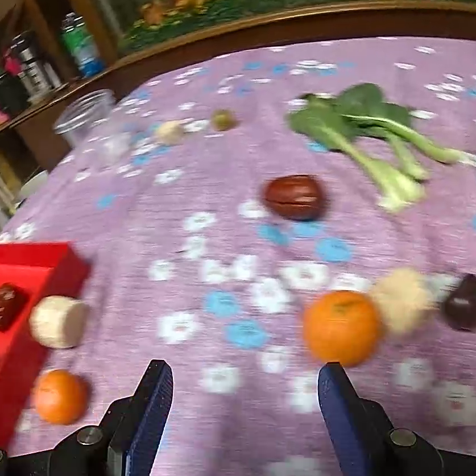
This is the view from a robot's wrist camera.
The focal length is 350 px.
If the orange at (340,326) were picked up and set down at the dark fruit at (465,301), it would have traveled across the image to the right.
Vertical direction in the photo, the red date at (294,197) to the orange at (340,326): down.
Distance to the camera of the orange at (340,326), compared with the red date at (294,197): closer.
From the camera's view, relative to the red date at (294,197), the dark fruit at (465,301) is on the right.
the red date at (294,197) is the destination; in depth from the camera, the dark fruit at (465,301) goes farther
